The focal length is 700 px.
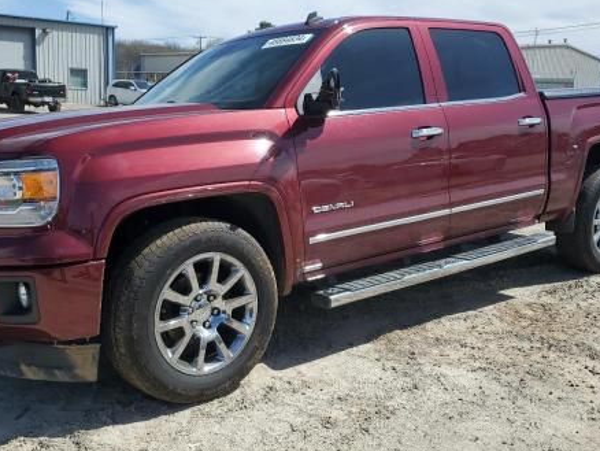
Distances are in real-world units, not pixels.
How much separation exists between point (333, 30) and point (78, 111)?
5.12 feet

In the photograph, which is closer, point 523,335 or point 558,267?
point 523,335

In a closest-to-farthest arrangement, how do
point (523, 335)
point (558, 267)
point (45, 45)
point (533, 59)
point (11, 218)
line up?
point (11, 218) < point (523, 335) < point (558, 267) < point (45, 45) < point (533, 59)

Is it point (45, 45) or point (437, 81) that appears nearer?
point (437, 81)

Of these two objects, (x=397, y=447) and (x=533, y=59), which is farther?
(x=533, y=59)

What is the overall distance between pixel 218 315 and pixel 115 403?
69 cm

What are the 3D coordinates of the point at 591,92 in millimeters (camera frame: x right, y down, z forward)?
(2348, -1073, 5621)

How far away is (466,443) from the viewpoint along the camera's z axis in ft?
10.6

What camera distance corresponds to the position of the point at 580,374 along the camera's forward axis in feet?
13.0

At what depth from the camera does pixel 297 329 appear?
15.2 ft

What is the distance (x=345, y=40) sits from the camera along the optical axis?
4205 mm

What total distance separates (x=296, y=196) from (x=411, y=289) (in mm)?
2049

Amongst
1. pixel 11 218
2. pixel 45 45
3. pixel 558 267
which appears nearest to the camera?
pixel 11 218

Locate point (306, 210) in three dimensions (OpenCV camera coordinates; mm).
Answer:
(34, -83, 3826)

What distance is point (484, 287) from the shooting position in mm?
5600

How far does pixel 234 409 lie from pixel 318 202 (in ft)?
3.87

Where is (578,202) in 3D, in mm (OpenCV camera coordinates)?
(2268, -191, 5697)

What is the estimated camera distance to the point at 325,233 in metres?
3.95

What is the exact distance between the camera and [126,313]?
325cm

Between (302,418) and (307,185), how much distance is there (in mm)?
1210

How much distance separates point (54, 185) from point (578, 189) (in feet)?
13.8

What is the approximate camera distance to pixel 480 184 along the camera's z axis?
475cm

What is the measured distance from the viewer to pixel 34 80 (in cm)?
3500
